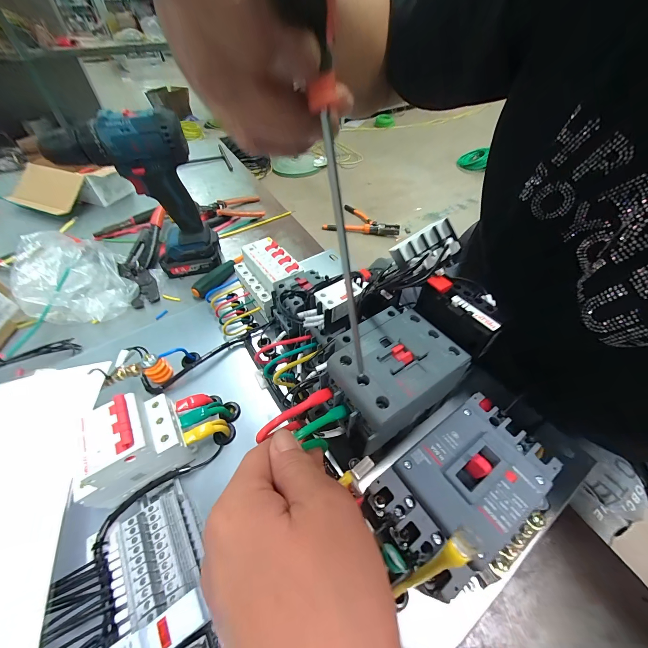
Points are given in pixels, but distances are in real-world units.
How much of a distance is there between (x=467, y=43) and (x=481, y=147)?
2587 mm

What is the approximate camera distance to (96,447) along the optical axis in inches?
8.32

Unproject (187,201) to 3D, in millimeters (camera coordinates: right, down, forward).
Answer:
(-197, -178, 405)

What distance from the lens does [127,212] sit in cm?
62.8

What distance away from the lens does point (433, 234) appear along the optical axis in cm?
22.5

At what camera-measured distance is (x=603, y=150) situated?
180mm

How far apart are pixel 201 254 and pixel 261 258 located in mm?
144

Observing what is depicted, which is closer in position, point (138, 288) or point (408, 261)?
point (408, 261)

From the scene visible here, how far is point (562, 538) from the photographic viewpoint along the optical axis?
0.234 meters

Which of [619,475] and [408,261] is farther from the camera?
[619,475]

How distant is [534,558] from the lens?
0.229 metres

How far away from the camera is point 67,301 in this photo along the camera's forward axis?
38.3 cm

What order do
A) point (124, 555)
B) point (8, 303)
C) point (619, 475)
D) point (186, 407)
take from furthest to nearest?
point (8, 303), point (619, 475), point (186, 407), point (124, 555)

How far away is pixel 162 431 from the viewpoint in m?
0.240

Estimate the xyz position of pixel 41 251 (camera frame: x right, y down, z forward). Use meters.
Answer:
(-0.392, -0.100, 0.388)

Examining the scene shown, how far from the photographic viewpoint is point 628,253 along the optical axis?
0.551ft

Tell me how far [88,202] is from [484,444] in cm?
85.1

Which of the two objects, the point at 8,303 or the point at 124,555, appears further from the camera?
the point at 8,303

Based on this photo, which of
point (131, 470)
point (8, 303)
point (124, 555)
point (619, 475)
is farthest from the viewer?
point (8, 303)

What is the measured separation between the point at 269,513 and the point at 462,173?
2.579m

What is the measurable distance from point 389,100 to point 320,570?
0.449 metres

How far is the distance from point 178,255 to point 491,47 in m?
0.436

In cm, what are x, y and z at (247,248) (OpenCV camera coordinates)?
(-10.2, -10.1, 37.4)
